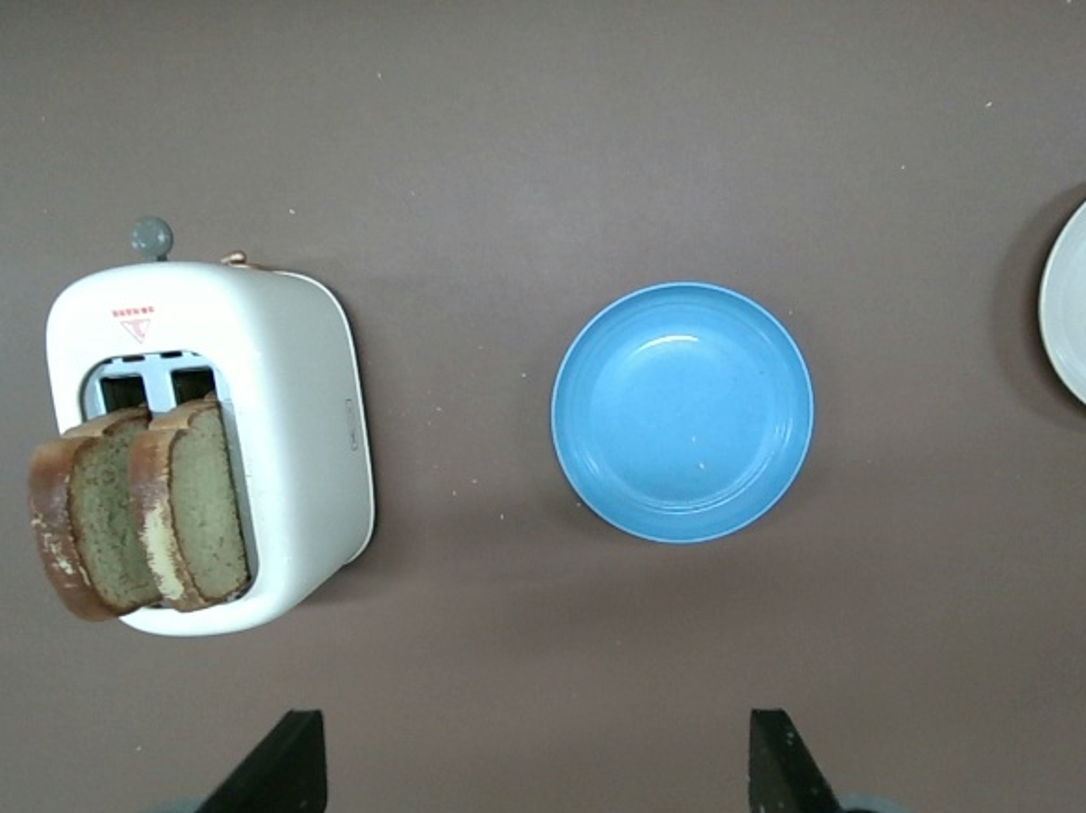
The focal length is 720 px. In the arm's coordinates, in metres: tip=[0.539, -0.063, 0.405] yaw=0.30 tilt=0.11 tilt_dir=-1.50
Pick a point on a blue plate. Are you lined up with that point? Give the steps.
Blue plate: at (684, 400)
Spot straight below the gripper: (584, 434)
Gap right in the image ≈ 0.077 m
Gap up in the image ≈ 0.025 m
Image right, in the arm's axes = (cos(yaw), sin(yaw)) = (cos(0.30), sin(0.30)) = (0.955, 0.296)
Image up, in the arm's axes = (-sin(yaw), cos(yaw)) = (-0.296, 0.955)
Move = gap right × image right + gap up × image up = 0.077 × (0.955, 0.296) + 0.025 × (-0.296, 0.955) = (0.066, 0.047) m
New position = tip + move = (0.539, -0.063) + (0.066, 0.047) = (0.605, -0.016) m
Length of the move = √(0.066² + 0.047²) = 0.081 m
Lined up (within 0.02 m)? 0.081 ≥ 0.02, so no
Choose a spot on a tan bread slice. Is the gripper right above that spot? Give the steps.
Tan bread slice: at (82, 518)
Spot straight below the gripper: (584, 434)
Gap right in the image ≈ -0.245 m
Gap up in the image ≈ -0.004 m
Image right, in the arm's axes = (cos(yaw), sin(yaw)) = (cos(0.30), sin(0.30)) = (0.955, 0.296)
Image up, in the arm's axes = (-sin(yaw), cos(yaw)) = (-0.296, 0.955)
Move = gap right × image right + gap up × image up = -0.245 × (0.955, 0.296) + (-0.004) × (-0.296, 0.955) = (-0.233, -0.076) m
New position = tip + move = (0.539, -0.063) + (-0.233, -0.076) = (0.306, -0.139) m
Length of the move = √((-0.233)² + (-0.076)²) = 0.245 m
Lined up (within 0.02 m)? 0.245 ≥ 0.02, so no
